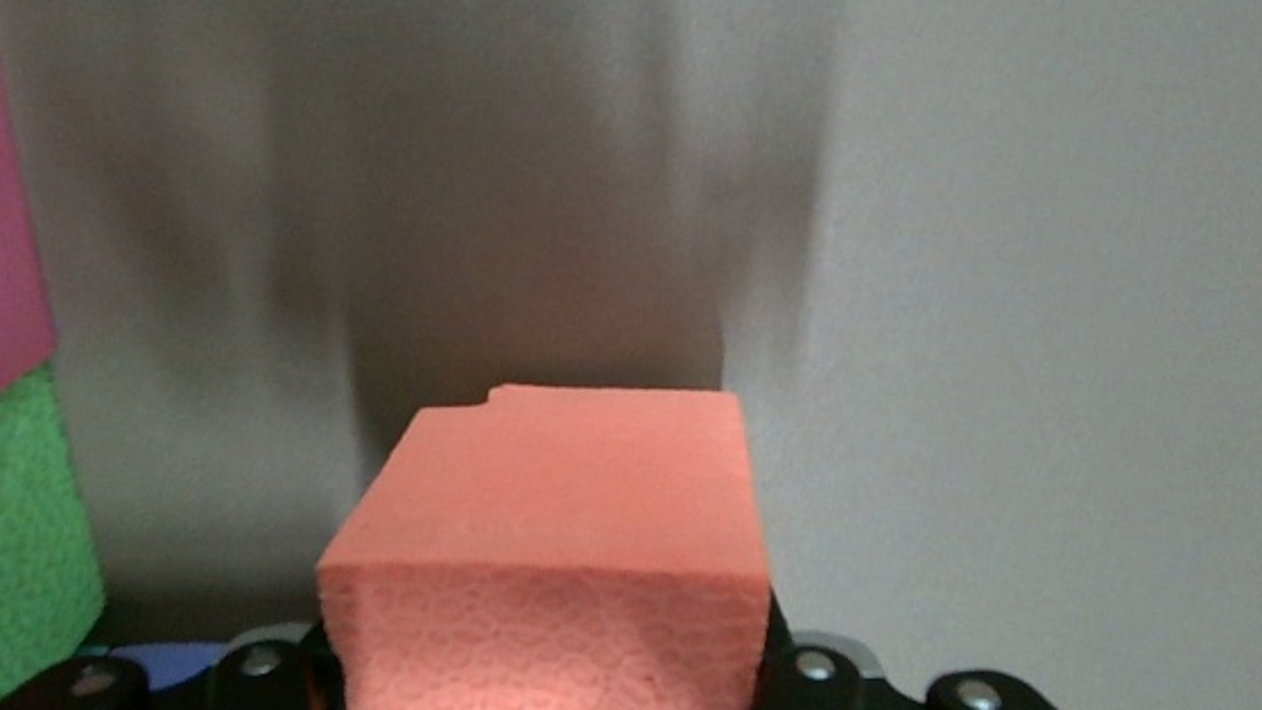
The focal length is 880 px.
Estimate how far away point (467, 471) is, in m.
0.136
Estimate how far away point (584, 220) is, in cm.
16.5
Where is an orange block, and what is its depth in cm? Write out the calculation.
Position in the image: (543, 582)
Endpoints: (322, 600), (767, 600)
Size in the image = 767 - 322 = 445 px
Physical size: about 5.8 cm
Distance from the camera = focal length * physical size / size in the image = 880 * 5.8 / 445 = 11.5 cm
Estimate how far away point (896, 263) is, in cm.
17.2
